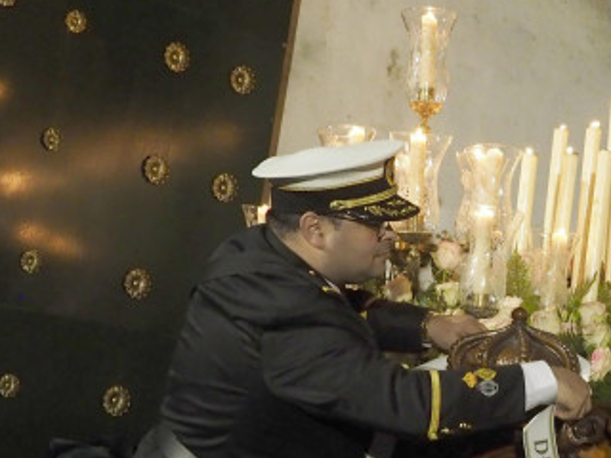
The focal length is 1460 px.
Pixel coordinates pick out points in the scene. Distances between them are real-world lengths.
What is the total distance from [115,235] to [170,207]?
227mm

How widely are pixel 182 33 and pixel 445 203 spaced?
1.33 metres

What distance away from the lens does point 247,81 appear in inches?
197

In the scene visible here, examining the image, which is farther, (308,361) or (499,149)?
(499,149)

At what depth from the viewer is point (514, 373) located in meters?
2.73

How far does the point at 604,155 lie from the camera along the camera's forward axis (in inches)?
164

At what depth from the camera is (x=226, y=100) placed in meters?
4.95

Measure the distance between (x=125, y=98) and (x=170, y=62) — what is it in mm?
211

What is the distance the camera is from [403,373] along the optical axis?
2.80 meters

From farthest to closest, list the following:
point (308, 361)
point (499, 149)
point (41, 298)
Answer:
point (41, 298) > point (499, 149) > point (308, 361)

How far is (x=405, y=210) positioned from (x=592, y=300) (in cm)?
63

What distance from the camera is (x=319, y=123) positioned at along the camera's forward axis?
17.2ft

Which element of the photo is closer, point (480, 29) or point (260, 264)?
point (260, 264)

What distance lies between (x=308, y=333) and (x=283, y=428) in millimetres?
237

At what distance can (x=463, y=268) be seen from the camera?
140 inches

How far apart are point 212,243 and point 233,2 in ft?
2.67

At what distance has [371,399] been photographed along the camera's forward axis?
280cm

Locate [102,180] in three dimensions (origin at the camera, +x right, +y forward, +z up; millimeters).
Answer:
(-627, 4653, 153)

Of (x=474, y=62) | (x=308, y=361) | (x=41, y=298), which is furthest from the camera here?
(x=474, y=62)

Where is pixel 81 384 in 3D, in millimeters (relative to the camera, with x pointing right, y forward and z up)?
(-677, 4593, -473)

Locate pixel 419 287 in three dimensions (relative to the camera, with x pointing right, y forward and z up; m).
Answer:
(0.30, 3.84, -0.15)

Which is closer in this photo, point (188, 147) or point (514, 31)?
point (188, 147)

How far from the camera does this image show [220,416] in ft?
10.2
